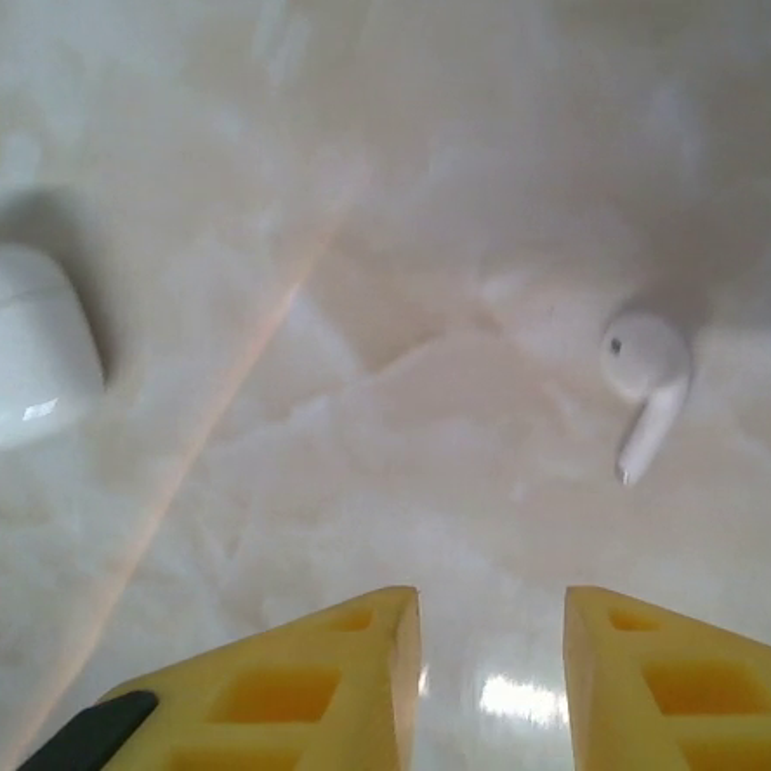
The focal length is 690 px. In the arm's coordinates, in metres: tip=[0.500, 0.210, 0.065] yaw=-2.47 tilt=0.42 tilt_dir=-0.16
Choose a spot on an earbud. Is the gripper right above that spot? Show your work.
Earbud: pixel (648, 358)
Spot straight below the gripper: (563, 494)
Error right in the picture ≈ 0.016 m
Error up in the picture ≈ 0.030 m
Picture right, in the arm's axes = (cos(yaw), sin(yaw)) = (cos(-2.47), sin(-2.47)) = (-0.783, -0.622)
Picture up, in the arm's axes = (-sin(yaw), cos(yaw)) = (0.622, -0.783)
Move = error right × picture right + error up × picture up = 0.016 × (-0.783, -0.622) + 0.030 × (0.622, -0.783) = (0.006, -0.033) m
Target = tip + move = (0.500, 0.210) + (0.006, -0.033) = (0.506, 0.177) m
Length of the move = √(0.006² + (-0.033)²) = 0.034 m
Lined up (within 0.02 m)? 0.034 ≥ 0.02, so no
